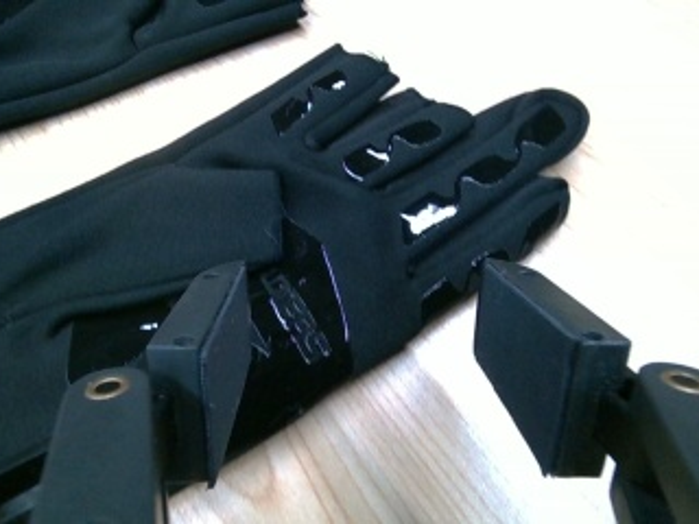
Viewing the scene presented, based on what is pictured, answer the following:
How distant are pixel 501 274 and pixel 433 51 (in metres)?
0.134

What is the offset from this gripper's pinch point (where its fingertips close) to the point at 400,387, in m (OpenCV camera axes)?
(0.011, 0.026, 0.012)

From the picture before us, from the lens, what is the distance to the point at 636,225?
149 millimetres

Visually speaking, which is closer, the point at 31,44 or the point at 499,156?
the point at 499,156

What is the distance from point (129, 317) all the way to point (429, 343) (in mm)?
74

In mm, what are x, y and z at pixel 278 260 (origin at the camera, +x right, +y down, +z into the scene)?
(-18, 0, 116)

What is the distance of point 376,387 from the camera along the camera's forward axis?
0.409 feet

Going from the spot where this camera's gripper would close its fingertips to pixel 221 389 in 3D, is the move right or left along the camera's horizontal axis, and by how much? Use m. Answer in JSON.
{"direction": "left", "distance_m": 0.022}

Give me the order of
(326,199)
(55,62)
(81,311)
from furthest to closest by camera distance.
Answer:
(55,62) → (326,199) → (81,311)

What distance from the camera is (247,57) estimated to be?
19.0cm

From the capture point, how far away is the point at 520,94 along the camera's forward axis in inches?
6.64

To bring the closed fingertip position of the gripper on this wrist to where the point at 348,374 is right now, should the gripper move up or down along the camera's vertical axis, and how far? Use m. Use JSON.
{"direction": "down", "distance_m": 0.020}

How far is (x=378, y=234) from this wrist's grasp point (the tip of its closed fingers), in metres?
0.016

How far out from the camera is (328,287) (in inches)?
4.34

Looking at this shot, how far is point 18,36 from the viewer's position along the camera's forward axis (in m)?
0.195

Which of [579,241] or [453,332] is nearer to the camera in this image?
[453,332]

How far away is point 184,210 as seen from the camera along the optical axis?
0.124 metres

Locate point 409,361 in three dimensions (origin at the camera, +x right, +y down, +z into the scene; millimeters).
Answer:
(16, 26, 127)

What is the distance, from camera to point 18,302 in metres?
0.108

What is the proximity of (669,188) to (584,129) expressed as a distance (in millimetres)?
32

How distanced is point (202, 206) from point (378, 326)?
57 mm

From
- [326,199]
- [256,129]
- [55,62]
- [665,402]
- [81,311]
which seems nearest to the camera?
[665,402]

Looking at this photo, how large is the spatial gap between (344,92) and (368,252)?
78 mm

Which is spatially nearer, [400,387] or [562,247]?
[400,387]

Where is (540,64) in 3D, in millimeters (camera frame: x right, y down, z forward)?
(73, -75, 185)

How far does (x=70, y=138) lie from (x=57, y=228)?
6.4 centimetres

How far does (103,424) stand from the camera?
0.053 meters
